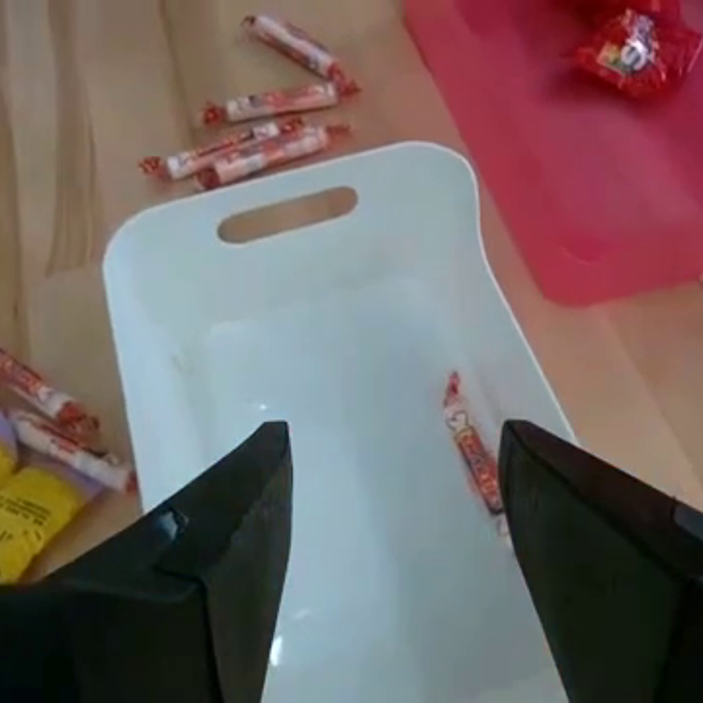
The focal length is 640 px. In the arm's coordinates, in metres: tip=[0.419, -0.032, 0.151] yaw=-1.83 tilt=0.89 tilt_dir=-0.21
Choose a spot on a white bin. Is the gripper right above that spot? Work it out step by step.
White bin: pixel (182, 293)
Spot straight below the gripper: (402, 600)
Gap right in the image ≈ -0.088 m
Gap up in the image ≈ 0.113 m
Image right, in the arm's axes = (cos(yaw), sin(yaw)) = (cos(-1.83), sin(-1.83)) = (-0.256, -0.967)
Image up, in the arm's axes = (-sin(yaw), cos(yaw)) = (0.967, -0.256)
Move = gap right × image right + gap up × image up = -0.088 × (-0.256, -0.967) + 0.113 × (0.967, -0.256) = (0.132, 0.056) m
New position = tip + move = (0.419, -0.032) + (0.132, 0.056) = (0.551, 0.024) m
Distance to move = √(0.132² + 0.056²) = 0.143 m
Lined up (within 0.02 m)? 0.143 ≥ 0.02, so no
